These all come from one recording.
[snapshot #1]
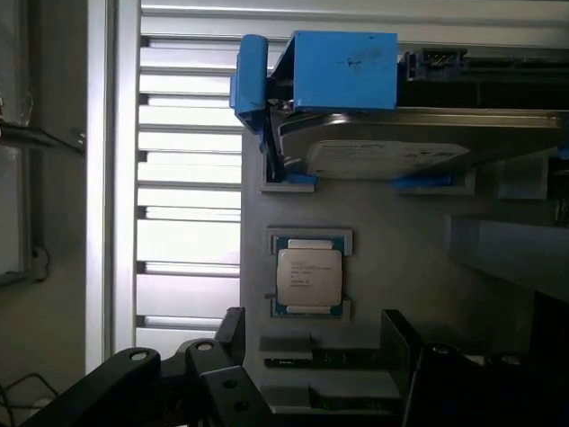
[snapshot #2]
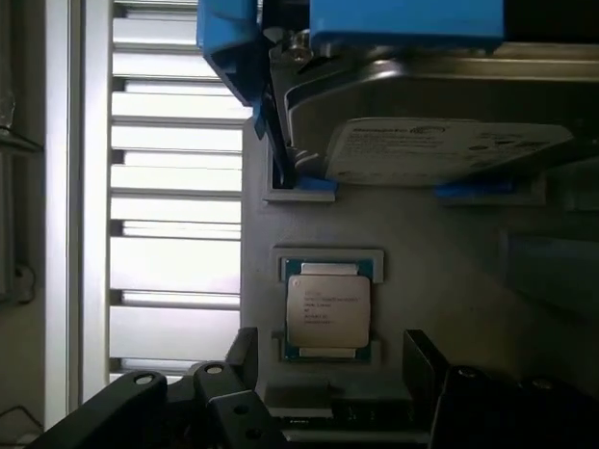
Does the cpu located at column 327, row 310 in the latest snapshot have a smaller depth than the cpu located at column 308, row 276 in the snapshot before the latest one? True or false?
true
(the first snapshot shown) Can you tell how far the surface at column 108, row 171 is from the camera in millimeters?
about 252mm
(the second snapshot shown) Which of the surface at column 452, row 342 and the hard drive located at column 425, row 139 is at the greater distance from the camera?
the surface at column 452, row 342
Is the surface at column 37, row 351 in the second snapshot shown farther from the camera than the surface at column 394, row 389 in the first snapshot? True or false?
true
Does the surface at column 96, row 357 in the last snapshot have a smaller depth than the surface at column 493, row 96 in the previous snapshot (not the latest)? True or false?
false
